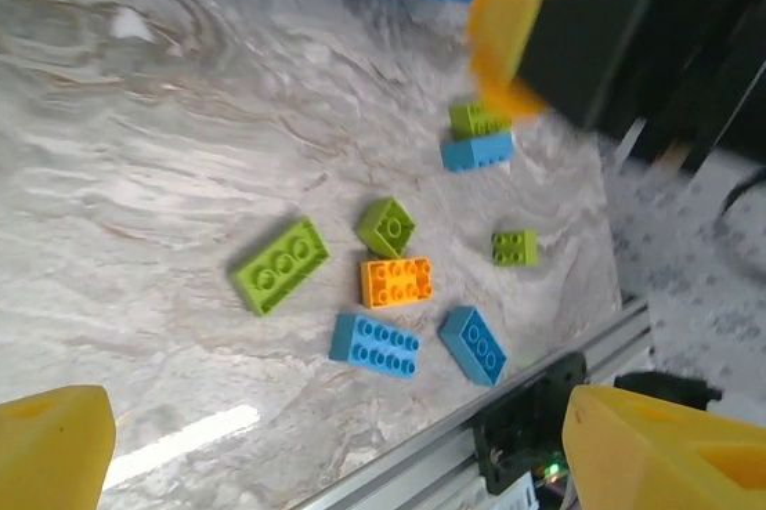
**Question:** From the gripper, is the blue brick near <368, 343> toward the left or right edge of the image?
**Answer:** Right

**Question:** Looking at the picture, is the orange brick near <393, 281> to the right or to the left of the fingertips?
**Answer:** Right

**Question:** with the gripper stationary, does the lime green brick near <266, 279> need to move left to line up with it?
**Answer:** Nope

**Question:** do the fingertips overshoot the orange brick near <393, 281> when the gripper goes 10cm forward?
**Answer:** Nope

